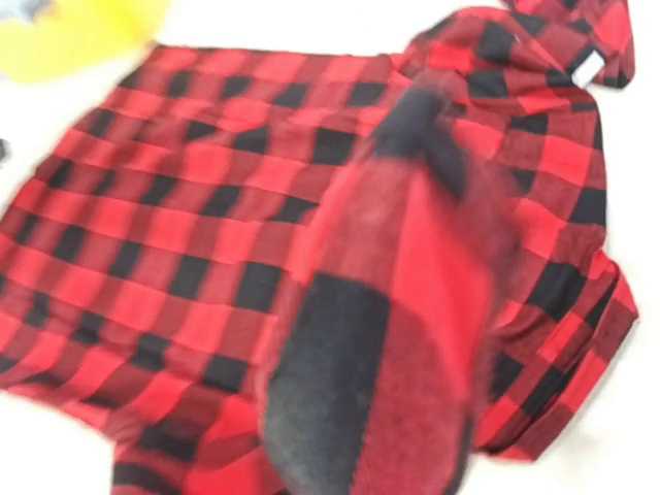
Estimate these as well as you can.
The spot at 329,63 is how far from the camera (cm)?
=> 53.2 cm
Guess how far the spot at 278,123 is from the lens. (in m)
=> 0.510 m
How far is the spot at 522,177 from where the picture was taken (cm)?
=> 39.8 cm
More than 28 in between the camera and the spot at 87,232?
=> no
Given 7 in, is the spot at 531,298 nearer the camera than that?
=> no
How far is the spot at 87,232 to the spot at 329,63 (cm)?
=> 30.9 cm
